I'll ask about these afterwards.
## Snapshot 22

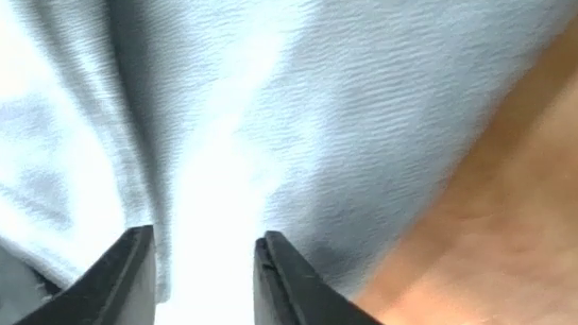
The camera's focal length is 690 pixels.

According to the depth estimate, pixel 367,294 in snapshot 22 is 16.7cm from the camera.
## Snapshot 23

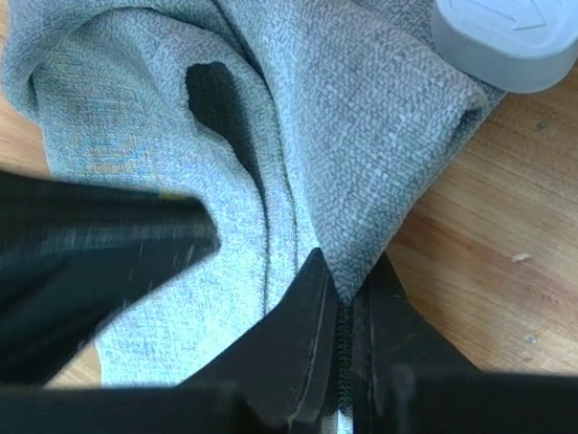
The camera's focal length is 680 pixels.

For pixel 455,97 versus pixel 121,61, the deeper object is pixel 121,61.
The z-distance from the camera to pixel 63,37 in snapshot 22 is 17.9cm.
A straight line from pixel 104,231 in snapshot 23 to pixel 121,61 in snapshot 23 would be 5.0cm long.
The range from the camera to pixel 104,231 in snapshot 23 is 14.5cm.
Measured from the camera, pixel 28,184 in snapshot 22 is 21.6cm away.
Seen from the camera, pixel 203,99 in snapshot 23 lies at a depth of 16.7cm.
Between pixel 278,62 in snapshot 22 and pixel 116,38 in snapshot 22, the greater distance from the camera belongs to pixel 116,38 in snapshot 22.
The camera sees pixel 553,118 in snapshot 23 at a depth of 15.0cm.
